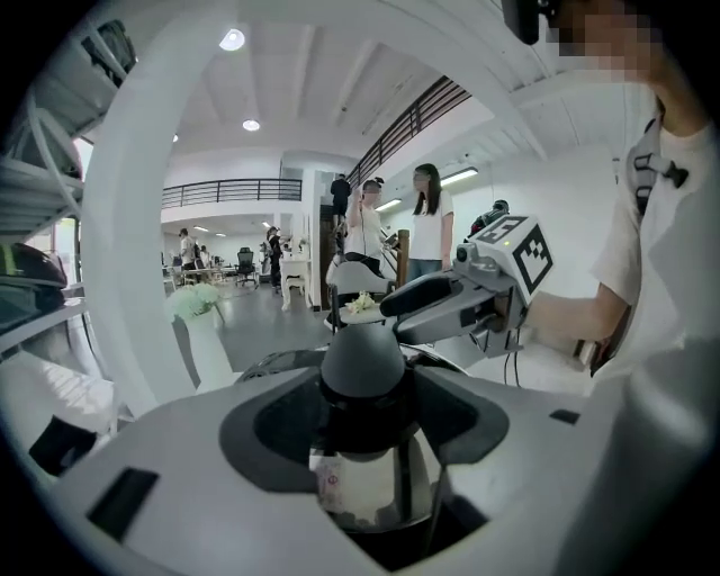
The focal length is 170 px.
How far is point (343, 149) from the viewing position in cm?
518.4

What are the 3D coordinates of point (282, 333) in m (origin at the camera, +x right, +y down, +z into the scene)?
(-0.958, 0.560, 1.864)

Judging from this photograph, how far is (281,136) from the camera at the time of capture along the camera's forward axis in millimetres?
4264

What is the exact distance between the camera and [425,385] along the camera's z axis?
0.075 m

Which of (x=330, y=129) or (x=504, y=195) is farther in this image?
(x=330, y=129)

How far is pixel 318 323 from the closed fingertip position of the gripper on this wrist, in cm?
216.7

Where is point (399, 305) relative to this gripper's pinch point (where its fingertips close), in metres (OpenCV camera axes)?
(0.037, -0.030, 0.099)

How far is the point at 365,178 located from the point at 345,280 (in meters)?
4.158

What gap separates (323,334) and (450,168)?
11.554 ft

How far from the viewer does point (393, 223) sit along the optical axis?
16.686ft

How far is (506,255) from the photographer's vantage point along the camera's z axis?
0.129 metres

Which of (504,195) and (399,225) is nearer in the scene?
(504,195)

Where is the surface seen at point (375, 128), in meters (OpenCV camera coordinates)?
(0.413, -5.764, 4.875)

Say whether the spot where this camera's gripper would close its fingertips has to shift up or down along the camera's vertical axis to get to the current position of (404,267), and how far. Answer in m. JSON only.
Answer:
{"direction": "up", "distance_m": 0.389}

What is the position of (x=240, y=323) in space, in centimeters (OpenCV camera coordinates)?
(-171.0, 51.3, 202.3)

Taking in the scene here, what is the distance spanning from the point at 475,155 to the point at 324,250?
2935mm

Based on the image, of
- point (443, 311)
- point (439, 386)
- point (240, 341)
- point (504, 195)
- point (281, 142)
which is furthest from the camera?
point (281, 142)

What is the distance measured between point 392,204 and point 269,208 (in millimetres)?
3851

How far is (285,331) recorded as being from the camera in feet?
6.316

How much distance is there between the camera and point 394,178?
301.0 centimetres

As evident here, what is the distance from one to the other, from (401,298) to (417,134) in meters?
3.105

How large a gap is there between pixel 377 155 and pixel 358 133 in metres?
3.117

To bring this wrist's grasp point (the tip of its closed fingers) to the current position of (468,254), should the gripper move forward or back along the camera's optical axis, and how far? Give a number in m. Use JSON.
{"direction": "forward", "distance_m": 0.067}

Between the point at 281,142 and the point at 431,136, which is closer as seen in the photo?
the point at 431,136

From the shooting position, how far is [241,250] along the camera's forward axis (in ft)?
14.431

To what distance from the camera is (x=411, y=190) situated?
394.6 cm

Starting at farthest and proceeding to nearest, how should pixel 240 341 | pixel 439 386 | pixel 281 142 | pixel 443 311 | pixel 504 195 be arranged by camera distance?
pixel 281 142 → pixel 504 195 → pixel 240 341 → pixel 443 311 → pixel 439 386
